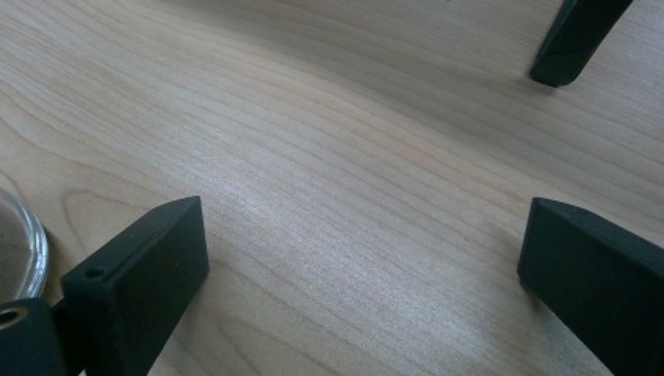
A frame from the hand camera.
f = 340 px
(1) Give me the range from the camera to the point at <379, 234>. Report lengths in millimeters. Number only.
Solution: 115
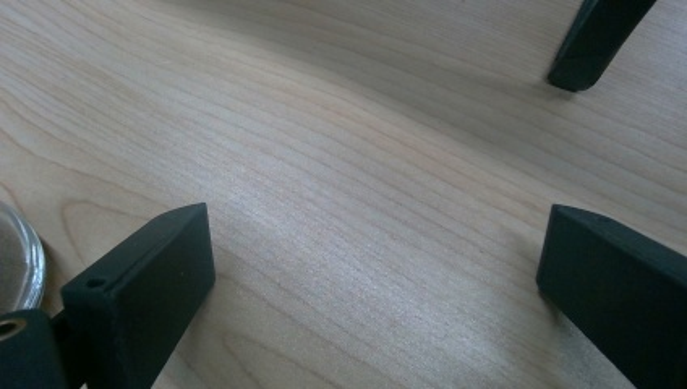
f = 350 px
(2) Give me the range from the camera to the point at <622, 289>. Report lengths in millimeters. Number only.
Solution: 68
